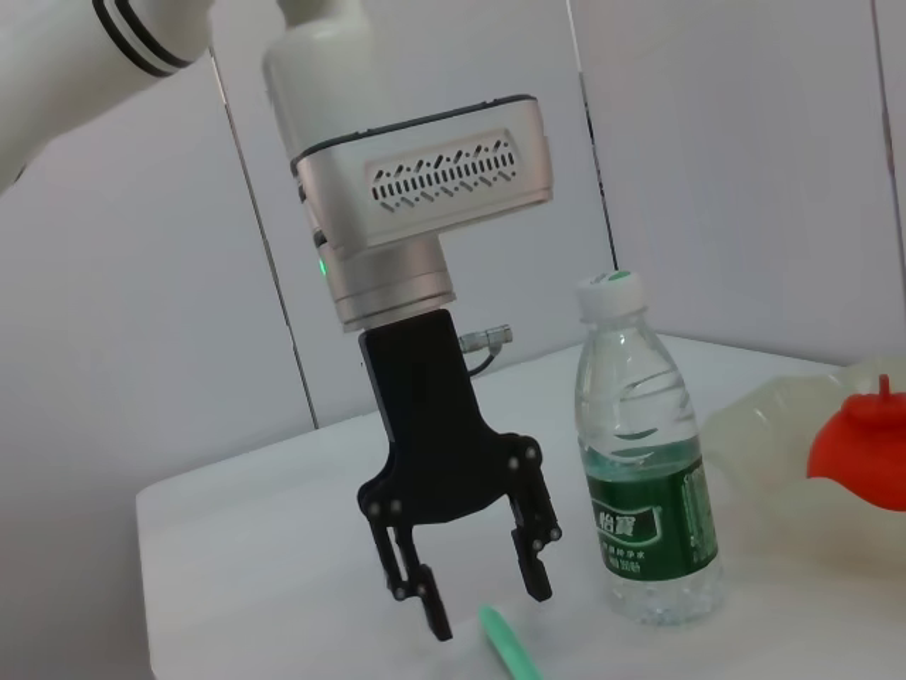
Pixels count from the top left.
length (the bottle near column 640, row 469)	177 millimetres.
